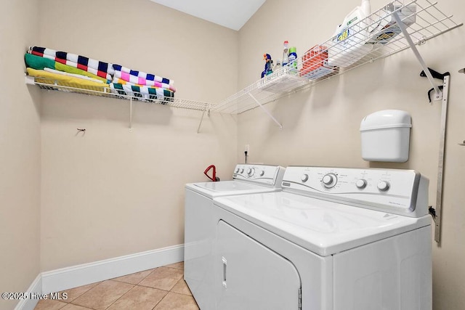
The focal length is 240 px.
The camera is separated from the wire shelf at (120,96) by 1.83m.
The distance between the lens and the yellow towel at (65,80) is 1.56m.
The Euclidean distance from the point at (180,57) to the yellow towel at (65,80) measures 0.93m.
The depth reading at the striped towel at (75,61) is 1.63m.
